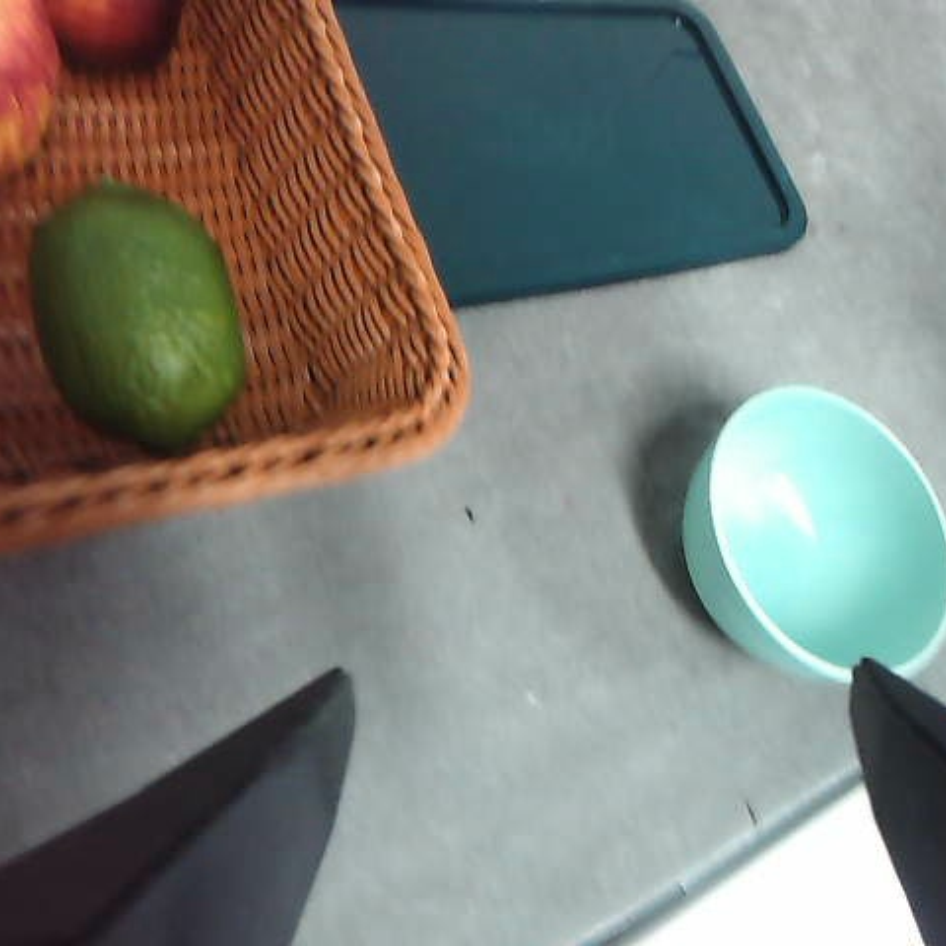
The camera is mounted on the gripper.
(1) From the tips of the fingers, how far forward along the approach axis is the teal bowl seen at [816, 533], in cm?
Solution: 27 cm
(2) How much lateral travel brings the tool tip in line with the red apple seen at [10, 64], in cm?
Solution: 17 cm to the left
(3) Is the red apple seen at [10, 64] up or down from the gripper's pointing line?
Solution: up
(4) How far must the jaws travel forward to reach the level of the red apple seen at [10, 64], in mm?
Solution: 173 mm
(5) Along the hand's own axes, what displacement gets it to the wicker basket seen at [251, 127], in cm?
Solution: 13 cm to the left / 7 cm up / 26 cm forward
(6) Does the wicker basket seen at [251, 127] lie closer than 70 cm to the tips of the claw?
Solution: yep
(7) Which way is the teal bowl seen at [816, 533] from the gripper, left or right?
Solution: right
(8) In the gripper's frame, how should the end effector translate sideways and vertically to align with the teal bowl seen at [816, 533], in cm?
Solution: 10 cm to the right / 10 cm down
